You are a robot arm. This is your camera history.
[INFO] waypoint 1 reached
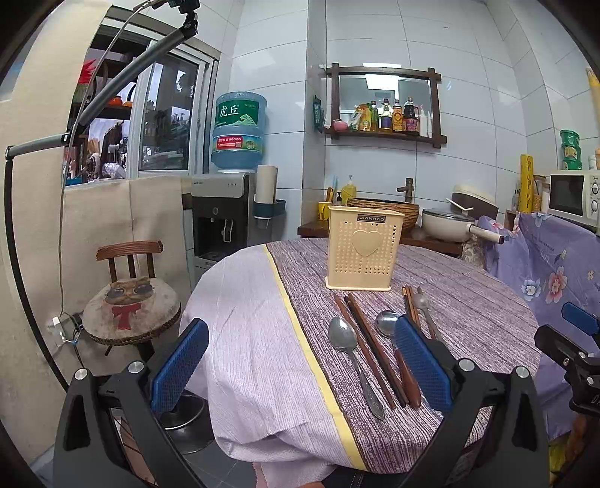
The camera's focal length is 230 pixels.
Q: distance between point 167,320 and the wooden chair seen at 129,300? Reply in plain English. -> The Euclidean distance from point 167,320 to the wooden chair seen at 129,300 measures 15.1 centimetres.
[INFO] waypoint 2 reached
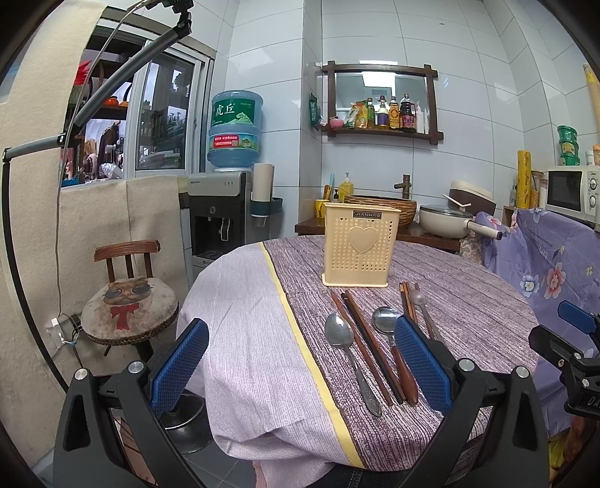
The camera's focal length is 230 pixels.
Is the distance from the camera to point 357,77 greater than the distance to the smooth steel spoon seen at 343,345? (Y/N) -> Y
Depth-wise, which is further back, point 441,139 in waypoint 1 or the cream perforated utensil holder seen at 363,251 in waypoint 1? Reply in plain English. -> Checking point 441,139 in waypoint 1 against the cream perforated utensil holder seen at 363,251 in waypoint 1, the farther from the camera turns out to be point 441,139 in waypoint 1.
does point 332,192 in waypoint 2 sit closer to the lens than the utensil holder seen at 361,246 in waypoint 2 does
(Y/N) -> N
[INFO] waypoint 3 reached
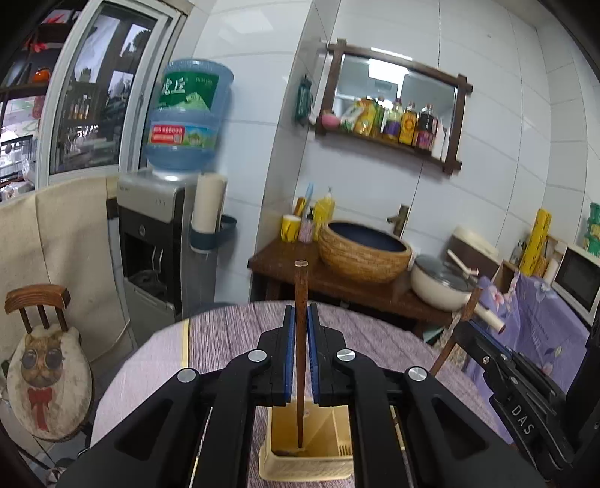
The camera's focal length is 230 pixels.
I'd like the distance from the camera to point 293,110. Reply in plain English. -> Looking through the camera, point 293,110 is about 76.6 centimetres away.
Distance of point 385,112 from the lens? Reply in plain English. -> In this image, the depth of point 385,112 is roughly 86.5 centimetres.
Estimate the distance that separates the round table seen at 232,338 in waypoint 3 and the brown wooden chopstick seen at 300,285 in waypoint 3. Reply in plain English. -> The distance separating the round table seen at 232,338 in waypoint 3 and the brown wooden chopstick seen at 300,285 in waypoint 3 is roughly 39.0 centimetres.
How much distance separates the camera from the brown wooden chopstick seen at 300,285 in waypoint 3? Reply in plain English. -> The camera sees the brown wooden chopstick seen at 300,285 in waypoint 3 at a depth of 11.8 centimetres.
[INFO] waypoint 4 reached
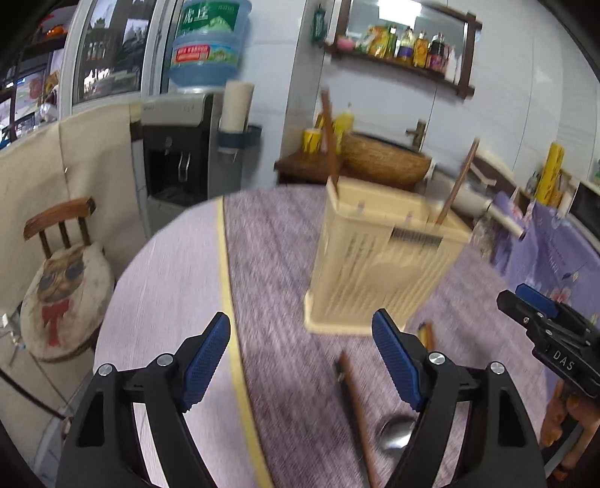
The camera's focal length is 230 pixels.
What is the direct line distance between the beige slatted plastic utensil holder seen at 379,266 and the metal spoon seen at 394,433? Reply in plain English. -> A string stretched from the beige slatted plastic utensil holder seen at 379,266 to the metal spoon seen at 394,433 would measure 15.9 centimetres.
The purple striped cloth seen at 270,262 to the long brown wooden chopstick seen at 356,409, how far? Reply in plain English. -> Measured in 3D, the distance from the purple striped cloth seen at 270,262 to the long brown wooden chopstick seen at 356,409 is 23.2 centimetres.
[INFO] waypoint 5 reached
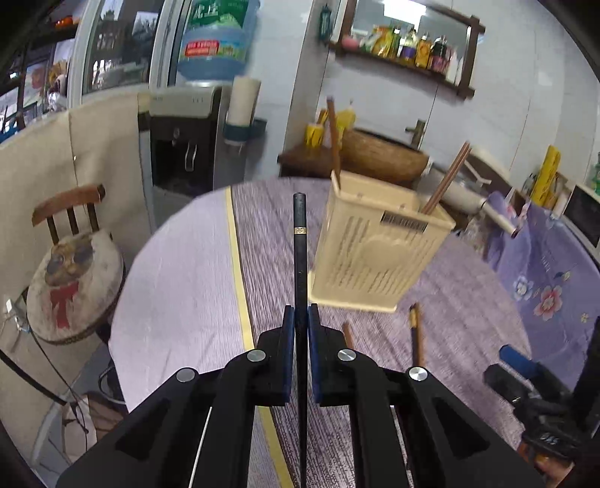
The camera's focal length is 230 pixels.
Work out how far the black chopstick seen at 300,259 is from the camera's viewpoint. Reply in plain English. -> The black chopstick seen at 300,259 is at a depth of 11.9 centimetres.
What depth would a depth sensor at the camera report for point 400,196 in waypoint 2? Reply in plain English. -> Point 400,196 in waypoint 2 appears at a camera distance of 131.1 centimetres.
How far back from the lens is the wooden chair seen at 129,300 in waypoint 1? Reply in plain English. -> The wooden chair seen at 129,300 in waypoint 1 lies at roughly 50.7 centimetres from the camera.
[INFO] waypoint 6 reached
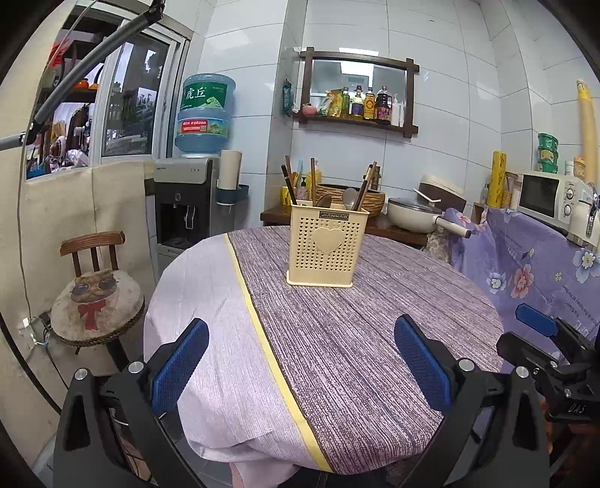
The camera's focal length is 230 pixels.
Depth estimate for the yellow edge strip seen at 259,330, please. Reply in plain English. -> The yellow edge strip seen at 259,330 sits 30.7 centimetres from the camera.
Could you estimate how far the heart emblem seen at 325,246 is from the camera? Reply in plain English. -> From the viewpoint of this photo, the heart emblem seen at 325,246 is 41.6 centimetres away.
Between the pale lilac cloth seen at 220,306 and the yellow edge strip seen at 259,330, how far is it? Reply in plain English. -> The yellow edge strip seen at 259,330 and the pale lilac cloth seen at 220,306 are 8.4 centimetres apart.
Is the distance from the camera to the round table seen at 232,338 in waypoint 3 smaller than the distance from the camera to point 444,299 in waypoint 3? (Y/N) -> Y
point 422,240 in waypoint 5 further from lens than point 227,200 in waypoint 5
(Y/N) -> N
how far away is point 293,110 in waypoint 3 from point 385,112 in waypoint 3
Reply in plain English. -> The straight-line distance between point 385,112 in waypoint 3 and point 293,110 in waypoint 3 is 43.9 centimetres.
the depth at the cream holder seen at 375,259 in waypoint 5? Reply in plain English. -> Judging by eye, the cream holder seen at 375,259 in waypoint 5 is 24.4 centimetres from the camera.
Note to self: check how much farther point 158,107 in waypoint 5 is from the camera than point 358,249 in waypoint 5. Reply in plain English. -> The distance from the camera to point 158,107 in waypoint 5 exceeds that to point 358,249 in waypoint 5 by 34.3 centimetres.
